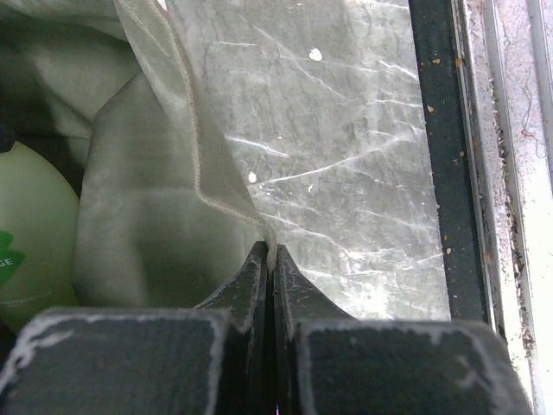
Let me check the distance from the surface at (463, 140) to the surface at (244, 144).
It's about 170 millimetres.
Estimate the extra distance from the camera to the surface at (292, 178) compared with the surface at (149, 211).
40 millimetres, approximately.
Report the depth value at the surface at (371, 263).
Its depth is about 252 millimetres.
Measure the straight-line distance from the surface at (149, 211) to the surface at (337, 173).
Around 137 millimetres.
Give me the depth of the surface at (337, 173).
Roughly 257 millimetres.
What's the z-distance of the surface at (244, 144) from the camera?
I'd say 269 millimetres.
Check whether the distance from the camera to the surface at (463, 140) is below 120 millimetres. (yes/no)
no
